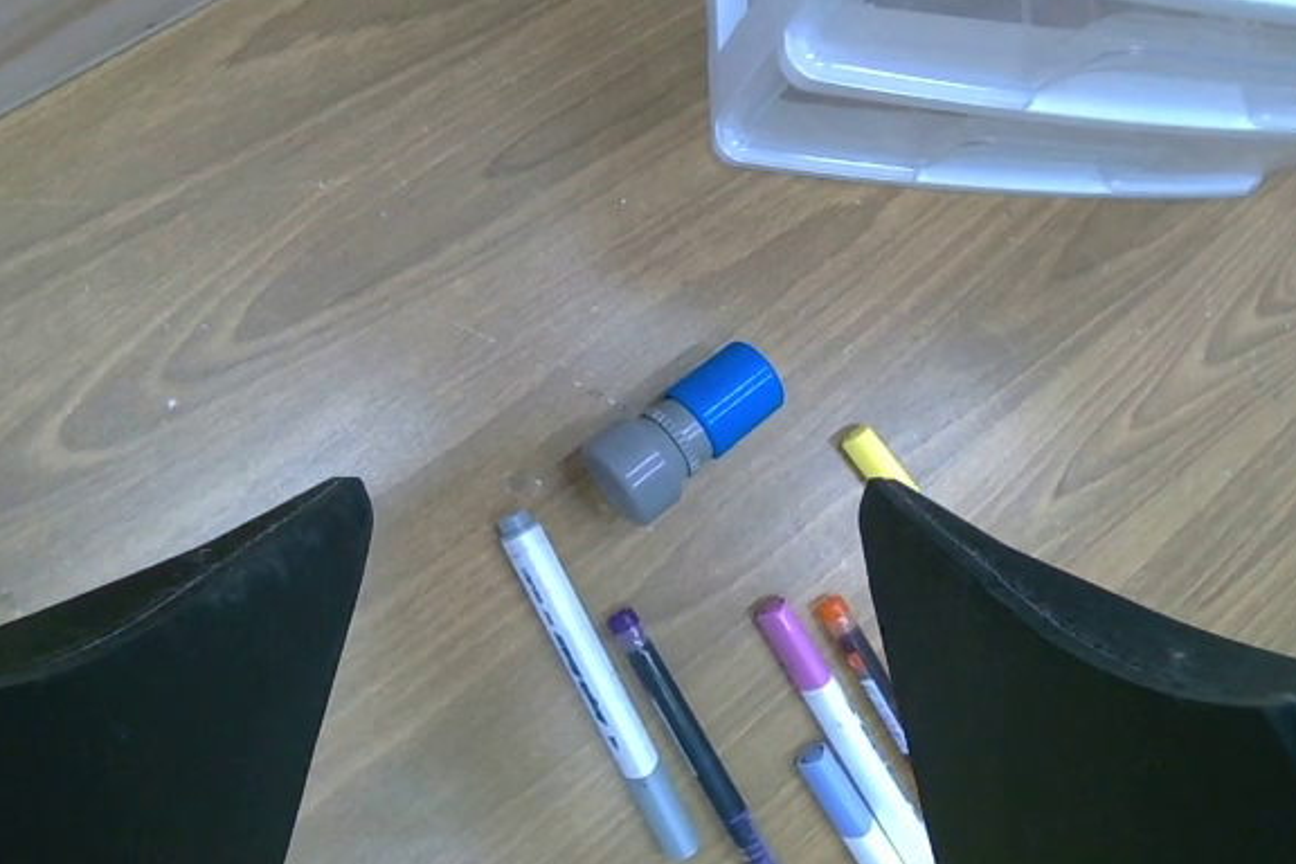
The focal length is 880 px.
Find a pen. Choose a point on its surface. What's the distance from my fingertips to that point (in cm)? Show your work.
Where the fingertips would meet: at (611, 500), depth ≈ 14.9 cm
Pen: at (520, 534), depth ≈ 27.5 cm
Ahead = object depth − fingertip depth = 27.5 − 14.9 = 12.6 cm
Right of the fingertips ≈ -3.4 cm
Down from the fingertips ≈ 2.7 cm
Distance = √(ahead² + right² + down²) = √(12.6² + (-3.4)² + 2.7²) = 13.3 cm
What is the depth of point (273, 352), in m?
0.274
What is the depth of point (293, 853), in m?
0.261
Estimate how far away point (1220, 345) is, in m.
0.358
